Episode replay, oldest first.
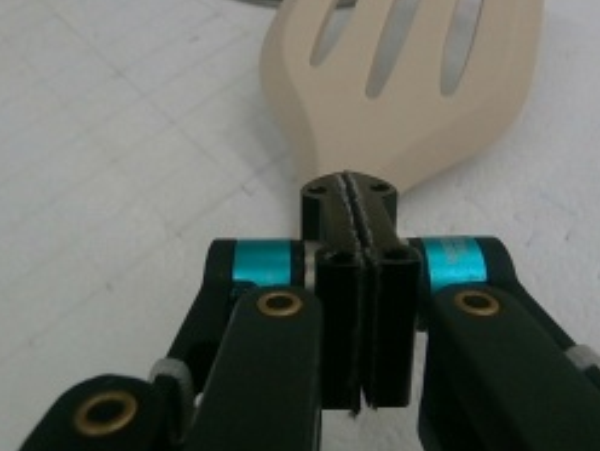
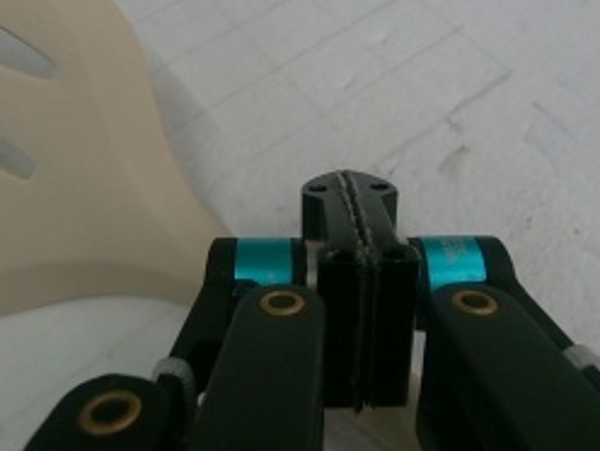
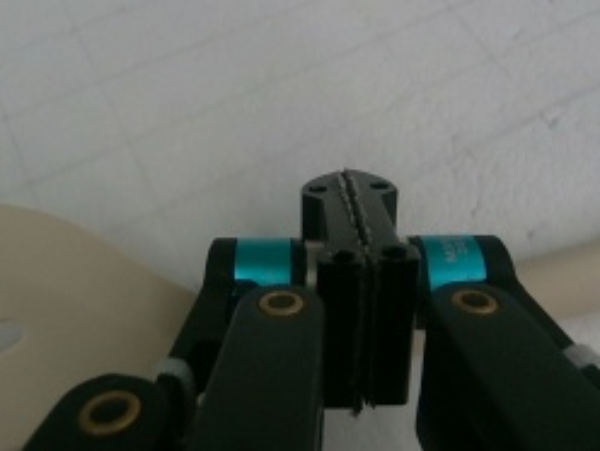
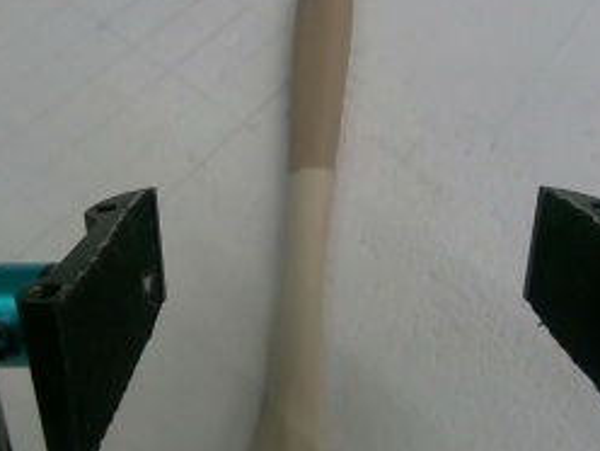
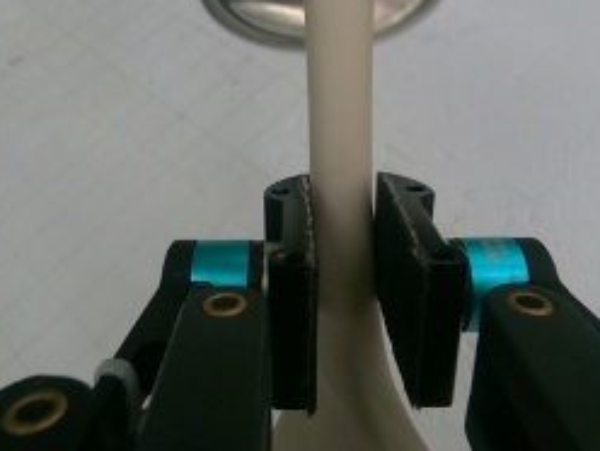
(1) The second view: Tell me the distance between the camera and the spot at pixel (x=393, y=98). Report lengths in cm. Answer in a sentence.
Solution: That's 13 centimetres.
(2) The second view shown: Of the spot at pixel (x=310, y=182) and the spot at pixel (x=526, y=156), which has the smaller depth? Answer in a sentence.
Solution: The spot at pixel (x=310, y=182) is closer to the camera.
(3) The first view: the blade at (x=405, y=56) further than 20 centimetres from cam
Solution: no
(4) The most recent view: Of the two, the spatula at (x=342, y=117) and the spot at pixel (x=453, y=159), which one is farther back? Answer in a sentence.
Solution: The spot at pixel (x=453, y=159) sits farther back.
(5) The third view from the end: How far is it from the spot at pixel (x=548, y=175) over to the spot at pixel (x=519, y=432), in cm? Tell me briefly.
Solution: About 9 centimetres, straight-line.
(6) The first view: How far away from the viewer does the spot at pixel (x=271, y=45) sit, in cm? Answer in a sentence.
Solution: It's 16 centimetres away.
